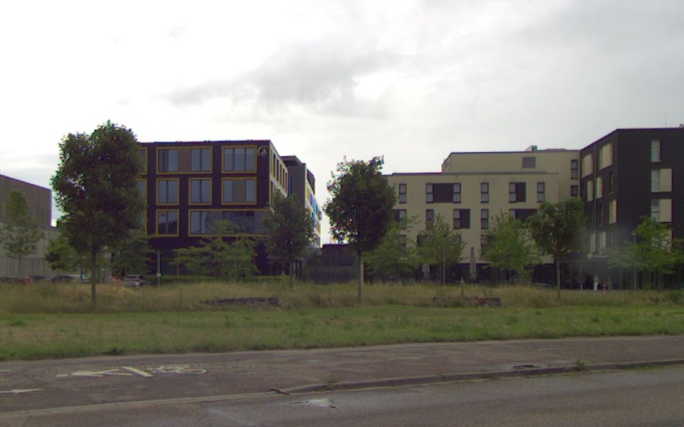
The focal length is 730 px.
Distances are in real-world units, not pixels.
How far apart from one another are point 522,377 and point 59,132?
20934mm

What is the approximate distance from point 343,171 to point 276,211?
1298 centimetres

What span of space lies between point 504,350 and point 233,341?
5.06 meters

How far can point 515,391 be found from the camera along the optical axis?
9.74m

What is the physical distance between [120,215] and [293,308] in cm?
718

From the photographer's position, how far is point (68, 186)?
26321 mm

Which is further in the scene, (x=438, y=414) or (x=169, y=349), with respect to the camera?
(x=169, y=349)

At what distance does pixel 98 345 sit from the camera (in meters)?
12.7

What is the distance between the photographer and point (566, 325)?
61.7 feet

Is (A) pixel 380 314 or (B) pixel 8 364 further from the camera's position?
(A) pixel 380 314

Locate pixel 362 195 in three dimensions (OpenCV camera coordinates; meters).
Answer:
(0.81, -0.73, 32.36)

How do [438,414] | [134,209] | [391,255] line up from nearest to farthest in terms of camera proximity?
1. [438,414]
2. [134,209]
3. [391,255]

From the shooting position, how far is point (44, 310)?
2517 centimetres

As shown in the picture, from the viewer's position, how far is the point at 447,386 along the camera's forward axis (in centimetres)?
1006

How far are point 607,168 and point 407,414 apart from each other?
262 feet

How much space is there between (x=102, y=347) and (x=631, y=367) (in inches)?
356

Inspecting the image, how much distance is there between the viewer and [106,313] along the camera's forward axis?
23403mm

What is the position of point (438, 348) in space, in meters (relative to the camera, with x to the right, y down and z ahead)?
(1.78, 2.47, 14.04)

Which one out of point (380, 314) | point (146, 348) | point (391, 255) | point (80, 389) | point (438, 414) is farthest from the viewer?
point (391, 255)

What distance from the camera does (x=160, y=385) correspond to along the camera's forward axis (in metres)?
9.24

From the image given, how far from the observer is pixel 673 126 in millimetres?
81097

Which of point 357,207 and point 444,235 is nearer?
point 357,207

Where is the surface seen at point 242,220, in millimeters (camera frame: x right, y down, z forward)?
(-10495, 734, 75626)
